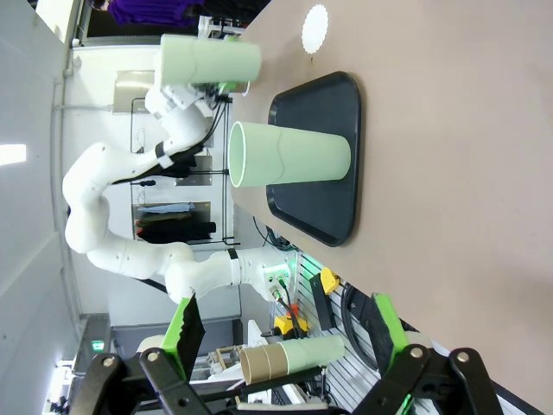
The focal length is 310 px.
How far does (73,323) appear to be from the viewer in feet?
11.735

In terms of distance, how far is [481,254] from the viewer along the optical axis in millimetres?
245

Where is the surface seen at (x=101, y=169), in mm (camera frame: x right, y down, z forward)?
(-441, -111, 680)

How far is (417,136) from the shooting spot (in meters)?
0.314

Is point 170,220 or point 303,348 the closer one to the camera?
point 303,348

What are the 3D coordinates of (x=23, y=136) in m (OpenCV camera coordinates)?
(-2.615, -0.803, 2.348)

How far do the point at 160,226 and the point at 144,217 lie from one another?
261 millimetres

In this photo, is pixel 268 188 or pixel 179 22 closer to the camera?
pixel 268 188

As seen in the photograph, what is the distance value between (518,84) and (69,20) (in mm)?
4752

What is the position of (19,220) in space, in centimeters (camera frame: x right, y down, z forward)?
(-258.2, 5.7, 233.0)

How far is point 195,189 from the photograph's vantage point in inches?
159.15

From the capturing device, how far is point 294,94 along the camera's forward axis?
576 mm

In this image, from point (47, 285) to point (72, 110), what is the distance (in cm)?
226.8

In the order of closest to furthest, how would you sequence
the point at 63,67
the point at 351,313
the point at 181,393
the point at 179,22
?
1. the point at 181,393
2. the point at 351,313
3. the point at 179,22
4. the point at 63,67

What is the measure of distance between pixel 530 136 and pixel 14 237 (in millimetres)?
3408

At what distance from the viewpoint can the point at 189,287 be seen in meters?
0.856

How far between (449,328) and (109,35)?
4.986m

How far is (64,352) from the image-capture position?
3.079 meters

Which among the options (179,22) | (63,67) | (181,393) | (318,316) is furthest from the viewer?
(63,67)

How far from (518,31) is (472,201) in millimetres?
165

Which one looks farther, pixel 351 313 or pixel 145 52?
pixel 145 52

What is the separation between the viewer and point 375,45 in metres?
0.359

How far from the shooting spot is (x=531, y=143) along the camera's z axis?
18.9 centimetres
